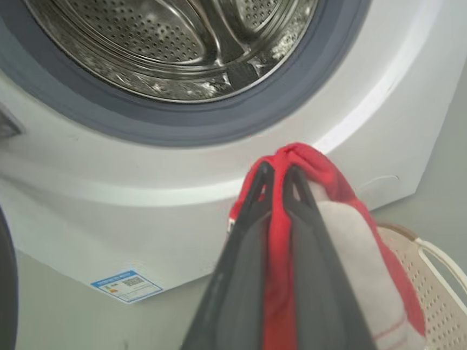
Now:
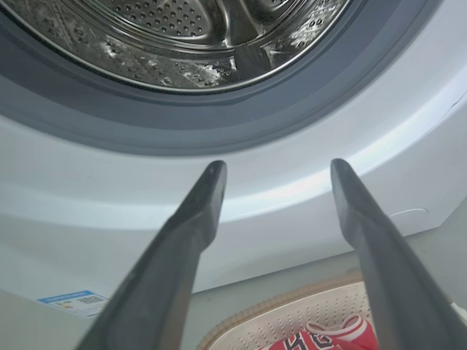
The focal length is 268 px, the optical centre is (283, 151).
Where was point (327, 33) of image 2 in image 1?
[299, 45]
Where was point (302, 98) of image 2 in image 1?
[281, 95]
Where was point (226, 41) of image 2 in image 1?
[218, 61]
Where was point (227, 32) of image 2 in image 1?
[218, 53]
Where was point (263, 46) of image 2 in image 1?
[250, 62]
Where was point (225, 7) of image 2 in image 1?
[215, 33]
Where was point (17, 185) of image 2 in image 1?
[87, 179]
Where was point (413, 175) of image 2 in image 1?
[375, 145]
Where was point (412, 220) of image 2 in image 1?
[389, 188]
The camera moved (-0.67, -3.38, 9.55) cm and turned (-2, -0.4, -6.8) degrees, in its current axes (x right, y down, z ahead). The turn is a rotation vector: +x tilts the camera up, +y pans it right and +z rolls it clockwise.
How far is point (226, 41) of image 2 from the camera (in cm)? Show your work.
In image 1: (218, 61)
Lens distortion: small
Without the rotation = (218, 61) rotated by (2, 0.4, 6.8) degrees = (231, 44)
Shift in x = 231 - 226 = 5 px, too small to triangulate
Depth by eye: about 56.1 cm
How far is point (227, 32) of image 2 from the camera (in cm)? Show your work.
In image 1: (218, 53)
Lens distortion: small
Without the rotation = (218, 53) rotated by (2, 0.4, 6.8) degrees = (232, 35)
Shift in x = 232 - 227 = 5 px, too small to triangulate
Depth by eye: about 55.2 cm
